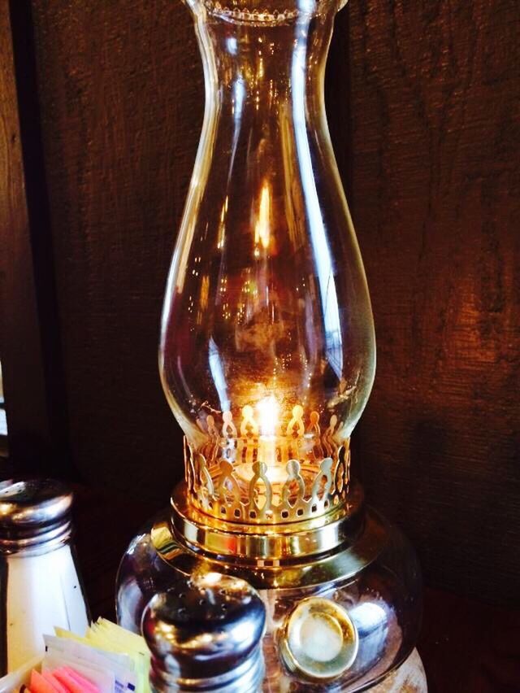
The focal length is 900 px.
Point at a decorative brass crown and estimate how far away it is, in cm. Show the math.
Pixel: (261, 482)
Edge pixels: (186, 472), (348, 466)
Size in pixels = sqrt((348 - 186)**2 + (472 - 466)**2) = 162 px
Actual size ~ 7.7 cm
Depth = focal length * actual size / size in pixels = 900 * 7.7 / 162 = 42.8 cm
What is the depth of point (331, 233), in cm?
43.3
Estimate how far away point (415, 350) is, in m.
0.54
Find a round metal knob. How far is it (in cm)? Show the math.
Pixel: (318, 639)
Edge pixels: (316, 597), (322, 680)
Size in pixels = sqrt((322 - 316)**2 + (680 - 597)**2) = 83 px
Actual size ~ 3.5 cm
Depth = focal length * actual size / size in pixels = 900 * 3.5 / 83 = 38.0 cm
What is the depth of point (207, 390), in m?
0.45
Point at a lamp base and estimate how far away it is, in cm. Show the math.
Pixel: (301, 603)
Edge pixels: (121, 564), (418, 628)
Size in pixels = sqrt((418 - 121)**2 + (628 - 564)**2) = 304 px
Actual size ~ 13.4 cm
Depth = focal length * actual size / size in pixels = 900 * 13.4 / 304 = 39.7 cm
